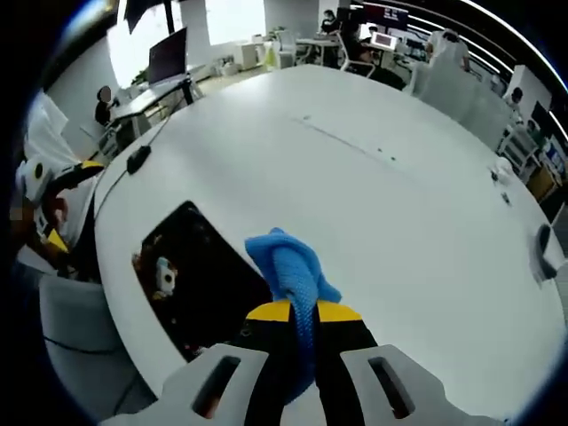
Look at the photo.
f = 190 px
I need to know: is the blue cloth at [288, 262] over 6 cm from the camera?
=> yes
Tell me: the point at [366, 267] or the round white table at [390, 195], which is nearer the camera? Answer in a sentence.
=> Comparing the point at [366, 267] with the round white table at [390, 195], the nearer to the camera is the point at [366, 267].
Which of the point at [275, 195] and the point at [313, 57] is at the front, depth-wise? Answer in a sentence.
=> From the camera's viewpoint, the closer of the point at [275, 195] and the point at [313, 57] is the point at [275, 195].
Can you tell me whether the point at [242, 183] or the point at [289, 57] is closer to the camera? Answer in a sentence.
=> Between the point at [242, 183] and the point at [289, 57], the one closer to the camera is the point at [242, 183].
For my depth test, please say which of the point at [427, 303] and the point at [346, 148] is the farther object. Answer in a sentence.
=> Seen from the camera, of the point at [427, 303] and the point at [346, 148] the further one is the point at [346, 148].
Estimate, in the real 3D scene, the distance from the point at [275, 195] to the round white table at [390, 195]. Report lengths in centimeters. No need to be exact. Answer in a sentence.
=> Between the point at [275, 195] and the round white table at [390, 195], the distance is 19 cm.
